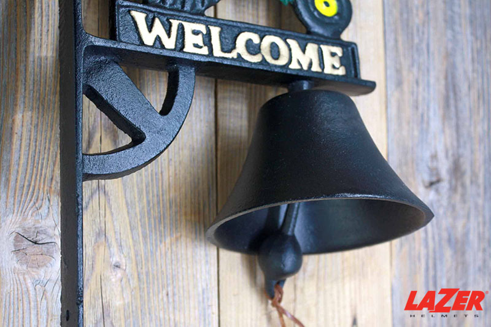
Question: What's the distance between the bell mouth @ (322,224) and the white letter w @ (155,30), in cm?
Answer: 14.0 centimeters

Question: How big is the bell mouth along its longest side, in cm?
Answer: 12.0 centimeters

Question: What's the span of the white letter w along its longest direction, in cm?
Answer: 2.5 centimeters

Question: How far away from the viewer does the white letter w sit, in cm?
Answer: 41.3 centimeters

